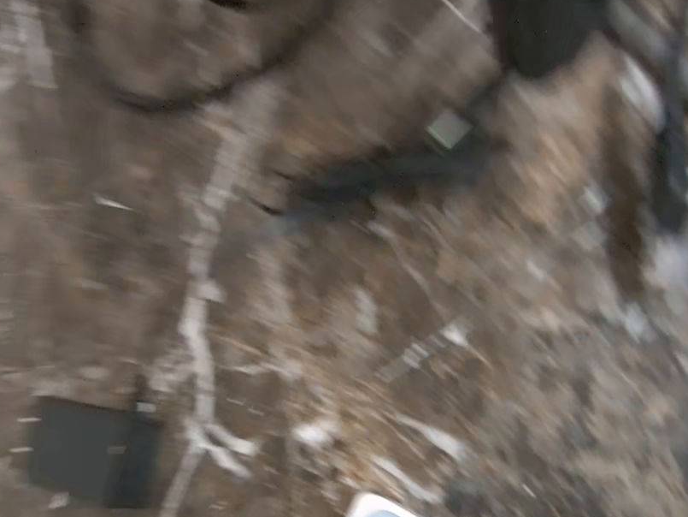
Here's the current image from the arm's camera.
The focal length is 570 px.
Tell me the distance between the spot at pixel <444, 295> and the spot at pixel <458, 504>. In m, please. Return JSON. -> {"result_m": 0.067}
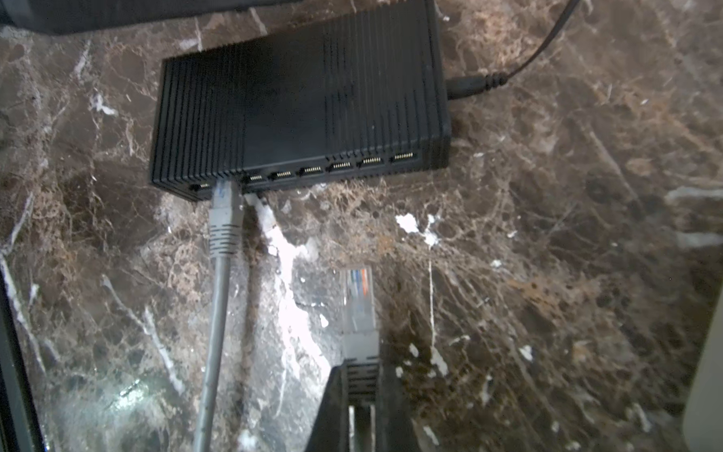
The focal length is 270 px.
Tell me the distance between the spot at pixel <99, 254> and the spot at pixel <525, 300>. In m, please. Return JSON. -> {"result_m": 0.229}
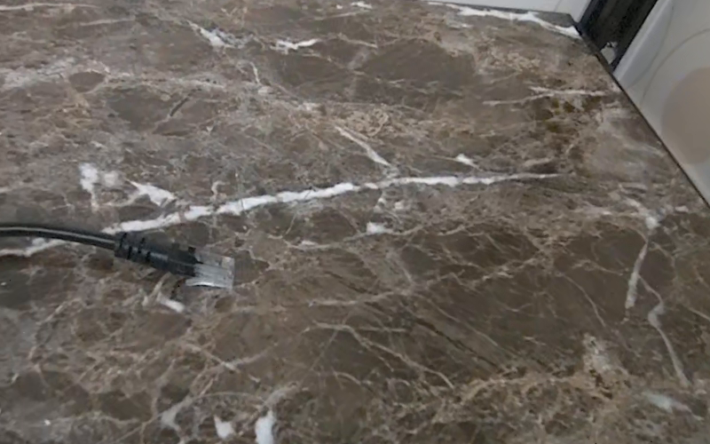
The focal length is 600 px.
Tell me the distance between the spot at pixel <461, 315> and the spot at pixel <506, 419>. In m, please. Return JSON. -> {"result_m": 0.041}
